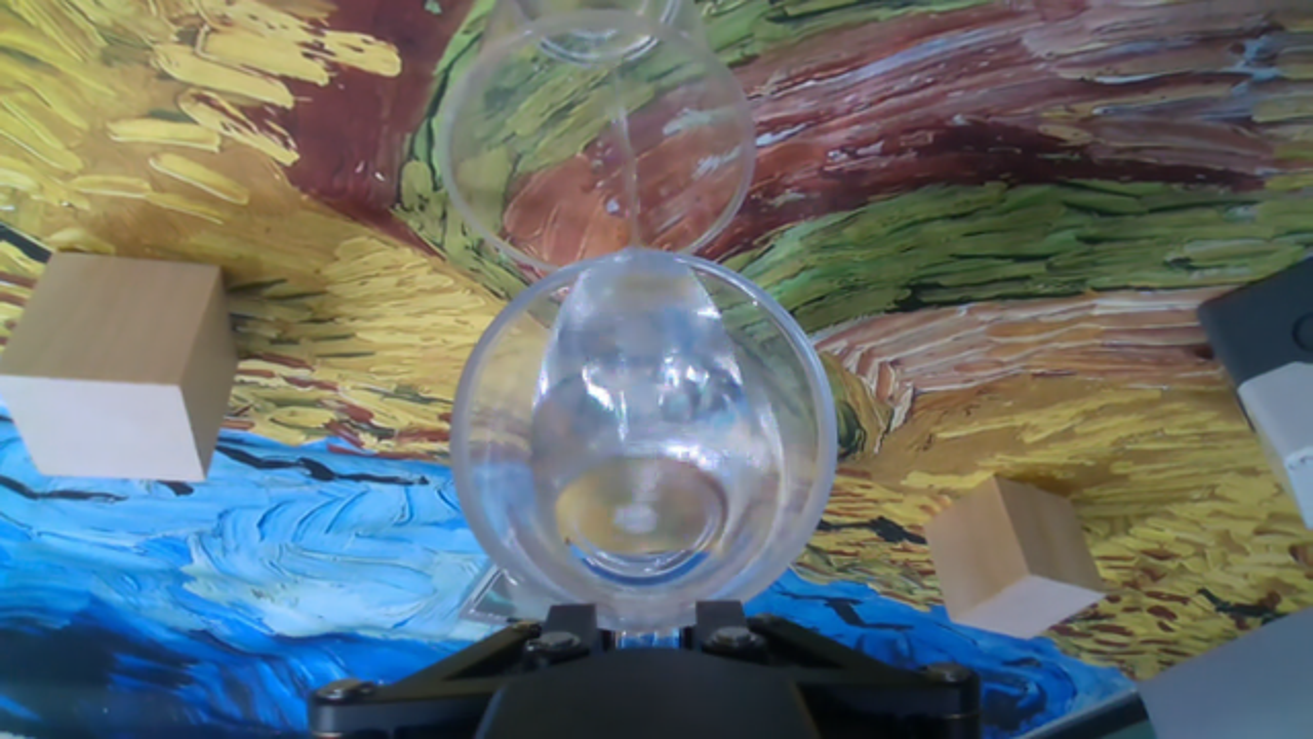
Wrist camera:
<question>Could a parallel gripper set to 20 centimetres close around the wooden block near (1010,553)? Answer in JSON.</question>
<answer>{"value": true}</answer>
